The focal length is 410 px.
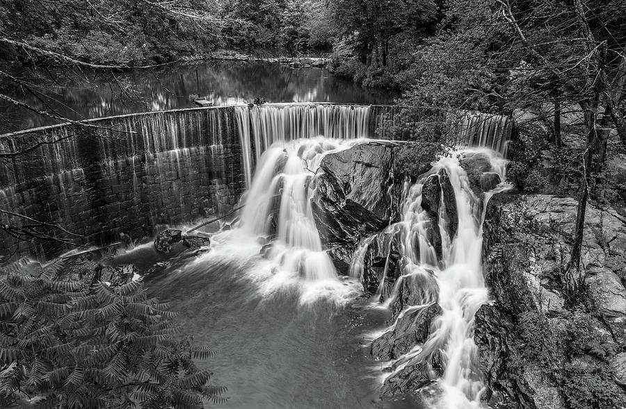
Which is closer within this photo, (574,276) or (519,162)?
(574,276)

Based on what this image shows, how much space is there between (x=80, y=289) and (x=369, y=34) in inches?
1038

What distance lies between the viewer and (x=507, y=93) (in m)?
12.2

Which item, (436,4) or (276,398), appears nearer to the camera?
(276,398)

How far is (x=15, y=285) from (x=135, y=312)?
1.17 meters

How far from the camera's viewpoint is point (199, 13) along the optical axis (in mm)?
4691

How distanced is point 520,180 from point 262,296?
28.1 feet

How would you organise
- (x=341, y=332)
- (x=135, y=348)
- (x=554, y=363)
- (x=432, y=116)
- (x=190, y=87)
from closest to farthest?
(x=135, y=348) < (x=554, y=363) < (x=341, y=332) < (x=432, y=116) < (x=190, y=87)

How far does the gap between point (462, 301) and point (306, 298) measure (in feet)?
14.9

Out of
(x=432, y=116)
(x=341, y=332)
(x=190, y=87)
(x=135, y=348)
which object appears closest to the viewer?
(x=135, y=348)

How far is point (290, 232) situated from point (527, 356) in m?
8.58

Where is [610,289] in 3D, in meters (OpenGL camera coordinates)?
(6.19, -1.78, -8.51)

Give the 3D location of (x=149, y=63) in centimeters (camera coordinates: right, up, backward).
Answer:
(-283, 244, -707)

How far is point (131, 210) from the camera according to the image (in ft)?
50.1

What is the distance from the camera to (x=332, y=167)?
14.6 metres

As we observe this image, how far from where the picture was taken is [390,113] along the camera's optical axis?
16.8 metres

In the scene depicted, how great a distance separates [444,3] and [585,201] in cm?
1826

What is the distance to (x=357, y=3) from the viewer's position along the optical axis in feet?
82.6

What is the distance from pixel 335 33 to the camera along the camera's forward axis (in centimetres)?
3328

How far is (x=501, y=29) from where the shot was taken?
453 inches

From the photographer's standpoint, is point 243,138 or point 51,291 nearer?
point 51,291

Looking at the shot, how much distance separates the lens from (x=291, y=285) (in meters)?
13.3

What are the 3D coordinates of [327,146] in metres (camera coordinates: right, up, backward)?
(0.60, 2.35, -16.47)
